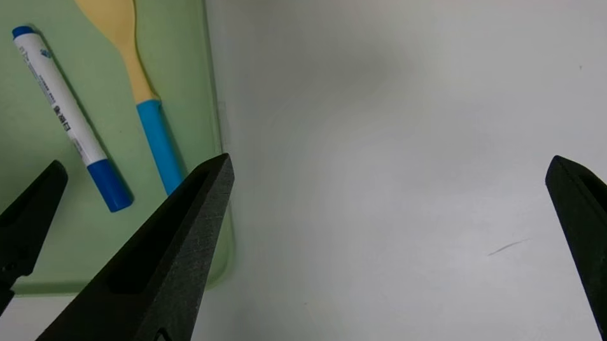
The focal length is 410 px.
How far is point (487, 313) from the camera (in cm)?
30.7
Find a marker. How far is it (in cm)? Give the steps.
Location: (63, 116)
Edges: (20, 26), (124, 208)
Size in the image = sqrt((124 - 20)^2 + (208 - 26)^2) = 210 px
Actual size: about 14.6 cm
Depth = focal length * actual size / size in the image = 410 * 14.6 / 210 = 28.5 cm
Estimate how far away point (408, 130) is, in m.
0.291
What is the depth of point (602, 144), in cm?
28.1
